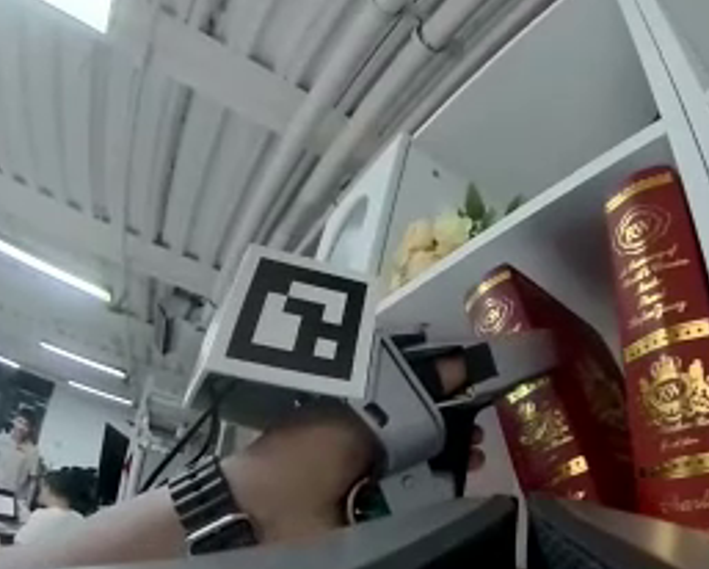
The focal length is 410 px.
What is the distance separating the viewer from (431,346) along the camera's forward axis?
20.5cm

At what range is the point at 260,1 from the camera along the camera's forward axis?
1542 mm

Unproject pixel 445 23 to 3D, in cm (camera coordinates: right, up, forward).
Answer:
(19.8, 71.1, 102.8)

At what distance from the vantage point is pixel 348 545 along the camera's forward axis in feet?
0.272

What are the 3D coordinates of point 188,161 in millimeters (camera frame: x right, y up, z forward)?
(-963, 679, 2471)

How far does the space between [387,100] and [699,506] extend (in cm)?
137.9

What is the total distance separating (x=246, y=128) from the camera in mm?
2137

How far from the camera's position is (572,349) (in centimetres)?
21.7

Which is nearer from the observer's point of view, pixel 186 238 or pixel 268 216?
pixel 268 216

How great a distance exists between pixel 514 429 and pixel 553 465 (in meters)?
0.033

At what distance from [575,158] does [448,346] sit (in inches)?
20.79

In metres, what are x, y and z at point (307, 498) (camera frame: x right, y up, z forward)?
(-0.024, -0.089, 0.174)

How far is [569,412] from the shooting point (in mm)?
187

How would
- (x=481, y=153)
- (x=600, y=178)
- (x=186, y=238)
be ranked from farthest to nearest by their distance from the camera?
1. (x=186, y=238)
2. (x=481, y=153)
3. (x=600, y=178)

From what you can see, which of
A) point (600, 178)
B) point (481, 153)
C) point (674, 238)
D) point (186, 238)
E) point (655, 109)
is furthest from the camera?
point (186, 238)

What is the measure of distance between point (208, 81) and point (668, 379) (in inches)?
77.40

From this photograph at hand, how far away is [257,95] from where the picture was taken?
1.793 metres

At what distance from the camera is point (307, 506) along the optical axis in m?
0.173

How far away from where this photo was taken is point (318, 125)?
1.530m

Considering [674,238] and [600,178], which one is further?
[600,178]

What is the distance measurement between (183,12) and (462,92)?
1.632 m

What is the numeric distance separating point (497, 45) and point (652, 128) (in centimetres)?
104.3

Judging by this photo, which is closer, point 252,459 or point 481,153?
point 252,459
